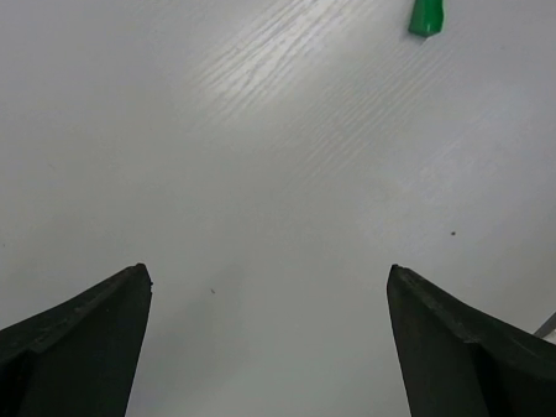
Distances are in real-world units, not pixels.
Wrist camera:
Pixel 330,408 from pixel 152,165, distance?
Roughly 21.9 cm.
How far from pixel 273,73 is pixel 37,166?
Roughly 16.0 cm.
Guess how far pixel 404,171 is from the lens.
Roughly 34.8 cm.
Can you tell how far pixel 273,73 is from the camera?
Roughly 32.2 cm.
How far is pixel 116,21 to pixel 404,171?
Roughly 21.5 cm.
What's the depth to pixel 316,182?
Roughly 33.6 cm.
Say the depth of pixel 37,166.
Roughly 30.2 cm.
